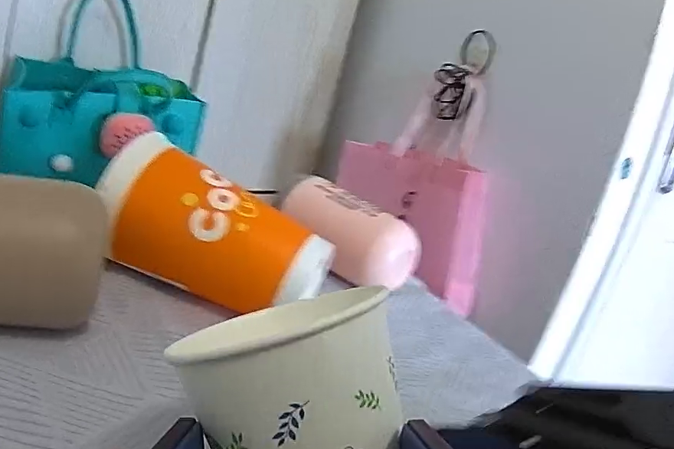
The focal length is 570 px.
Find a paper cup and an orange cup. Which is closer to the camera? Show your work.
Paper cup: at (299, 422), depth ≈ 13.9 cm
Orange cup: at (213, 227), depth ≈ 31.9 cm
Compare the depths: 13.9 < 31.9
Closer to the camera: paper cup
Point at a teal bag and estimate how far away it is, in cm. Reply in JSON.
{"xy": [96, 119], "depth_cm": 69.9}
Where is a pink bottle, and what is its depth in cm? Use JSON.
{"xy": [354, 230], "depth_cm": 41.4}
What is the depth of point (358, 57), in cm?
117.3
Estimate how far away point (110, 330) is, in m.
0.293
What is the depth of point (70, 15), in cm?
77.9
